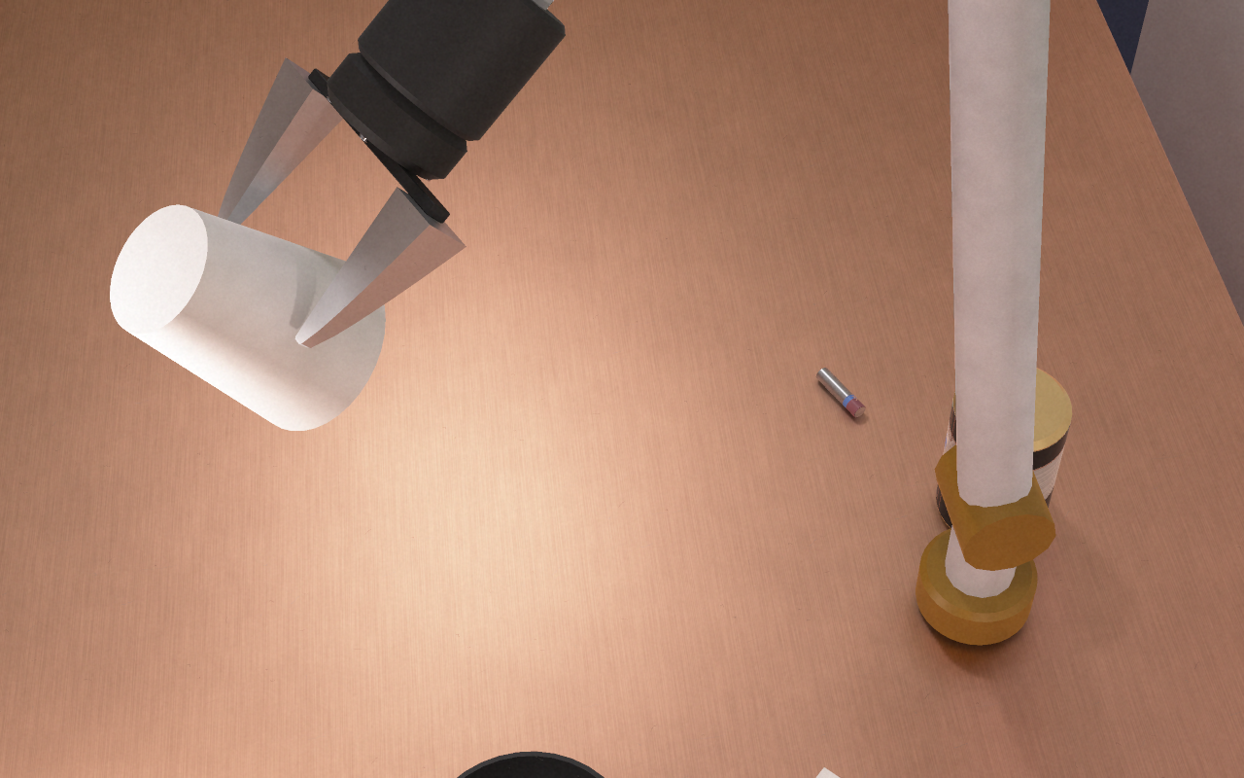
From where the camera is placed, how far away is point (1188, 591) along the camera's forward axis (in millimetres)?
1160

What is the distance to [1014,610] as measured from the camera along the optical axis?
1.12m

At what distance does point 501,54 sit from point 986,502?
42.8 cm

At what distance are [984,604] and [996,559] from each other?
57 mm

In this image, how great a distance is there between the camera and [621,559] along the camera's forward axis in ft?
3.90

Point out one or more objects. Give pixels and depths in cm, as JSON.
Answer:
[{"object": "cup", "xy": [242, 314], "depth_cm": 79.6}]

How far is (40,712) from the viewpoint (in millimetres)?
1127

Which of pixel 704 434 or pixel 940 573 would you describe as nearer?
pixel 940 573

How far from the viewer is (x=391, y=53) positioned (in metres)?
0.78

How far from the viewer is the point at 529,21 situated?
780 mm

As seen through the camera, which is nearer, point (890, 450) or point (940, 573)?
point (940, 573)

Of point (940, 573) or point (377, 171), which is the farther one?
point (377, 171)

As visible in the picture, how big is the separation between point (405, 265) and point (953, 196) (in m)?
0.27

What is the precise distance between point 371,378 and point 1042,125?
0.61 m

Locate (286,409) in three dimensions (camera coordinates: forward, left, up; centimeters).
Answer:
(84.4, 15.9, -1.0)

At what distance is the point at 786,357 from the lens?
129.6 cm

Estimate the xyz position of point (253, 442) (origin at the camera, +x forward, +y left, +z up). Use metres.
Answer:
(1.260, 0.260, -0.038)

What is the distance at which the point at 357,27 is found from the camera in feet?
5.08
